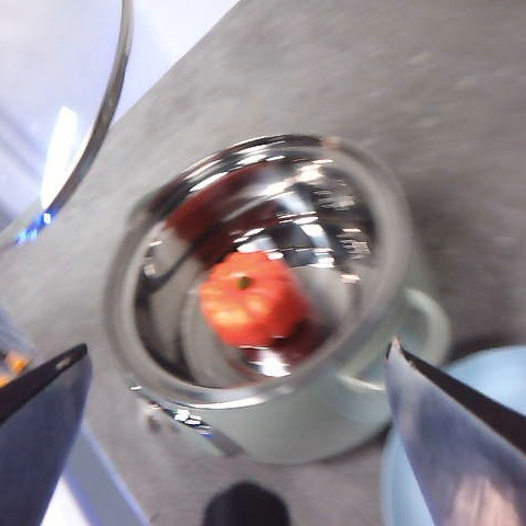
<question>To get the lid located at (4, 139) over to the shiny steel pot located at (313, 202), would it have to move closer to the camera or farther from the camera?</question>
<answer>farther</answer>
<question>The lid is the destination. Which way should the shiny steel pot located at (313, 202) be pushed: left or right?</question>
<answer>left</answer>
